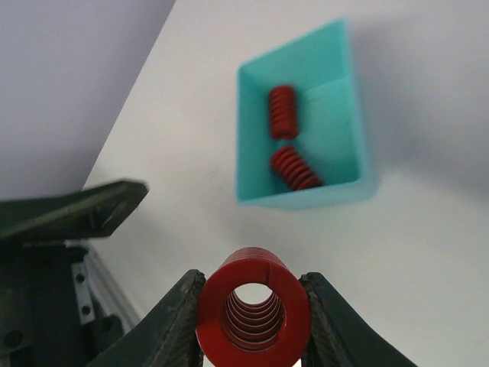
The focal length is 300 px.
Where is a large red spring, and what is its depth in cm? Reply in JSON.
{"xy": [240, 334], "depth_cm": 7.7}
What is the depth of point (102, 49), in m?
0.527
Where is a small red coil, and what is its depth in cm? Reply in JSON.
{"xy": [287, 164], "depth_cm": 28.2}
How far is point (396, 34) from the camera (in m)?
0.289
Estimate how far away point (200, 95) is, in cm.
43.1
